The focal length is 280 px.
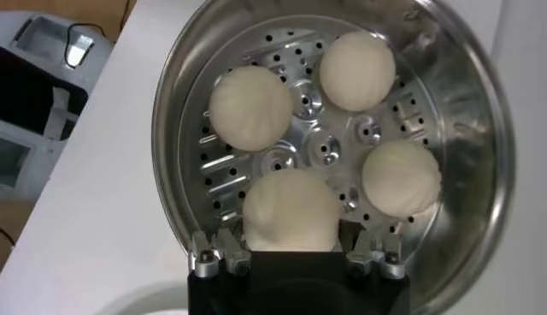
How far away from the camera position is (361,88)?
25.8 centimetres

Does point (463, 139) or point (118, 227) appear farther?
point (118, 227)

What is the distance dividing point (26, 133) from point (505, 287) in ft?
3.775

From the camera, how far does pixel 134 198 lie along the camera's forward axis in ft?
1.251

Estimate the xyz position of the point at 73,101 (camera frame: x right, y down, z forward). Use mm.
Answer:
(-613, -172, 834)

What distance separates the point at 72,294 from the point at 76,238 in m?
0.070

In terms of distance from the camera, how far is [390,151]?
260 millimetres

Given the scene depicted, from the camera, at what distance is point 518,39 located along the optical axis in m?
0.487

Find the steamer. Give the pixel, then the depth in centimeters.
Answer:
(479, 103), 24.3 centimeters

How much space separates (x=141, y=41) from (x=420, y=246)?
45.2 cm

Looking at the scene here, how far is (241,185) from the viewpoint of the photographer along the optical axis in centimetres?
26.3

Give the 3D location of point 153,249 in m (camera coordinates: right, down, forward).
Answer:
(-0.167, 0.123, 0.377)

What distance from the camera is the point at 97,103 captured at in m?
0.389

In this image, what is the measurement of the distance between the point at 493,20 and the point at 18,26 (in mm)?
1326

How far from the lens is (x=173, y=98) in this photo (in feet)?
0.684

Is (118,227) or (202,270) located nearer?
(202,270)

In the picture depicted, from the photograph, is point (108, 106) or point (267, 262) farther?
point (108, 106)

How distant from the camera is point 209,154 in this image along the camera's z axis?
260 mm
